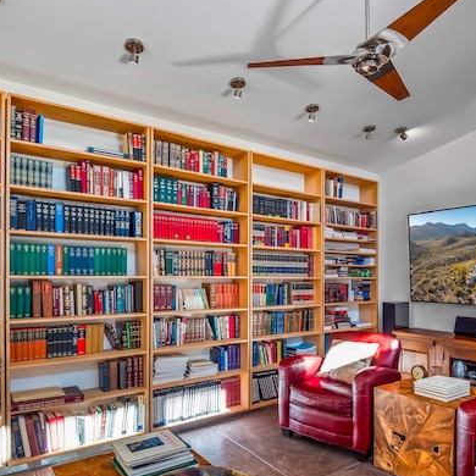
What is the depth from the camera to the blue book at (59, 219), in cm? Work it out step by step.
Edge pixels: (59, 202), (59, 232)
Actual span across the line of sight ~ 21.7 cm
Span in pixels = 232 - 202 = 30 px
Focal length ~ 400 px
Depth = focal length * actual span / span in pixels = 400 * 21.7 / 30 = 289.3 cm
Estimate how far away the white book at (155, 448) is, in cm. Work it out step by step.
Edge pixels: (115, 456), (182, 439)
Actual span across the line of sight ~ 34.2 cm
Span in pixels = sqrt((182 - 115)**2 + (456 - 439)**2) = 69 px
Depth = focal length * actual span / span in pixels = 400 * 34.2 / 69 = 198.3 cm
